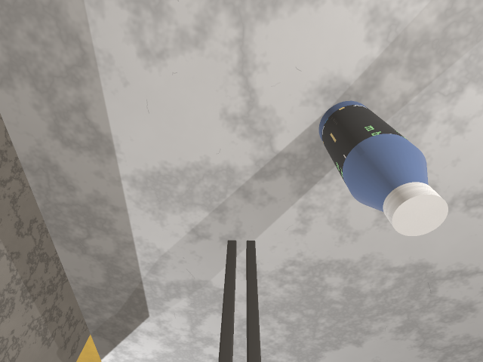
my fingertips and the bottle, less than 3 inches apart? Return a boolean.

false

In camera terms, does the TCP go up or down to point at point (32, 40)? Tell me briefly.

That's a move up.

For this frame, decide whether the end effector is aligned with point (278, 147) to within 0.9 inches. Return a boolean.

false

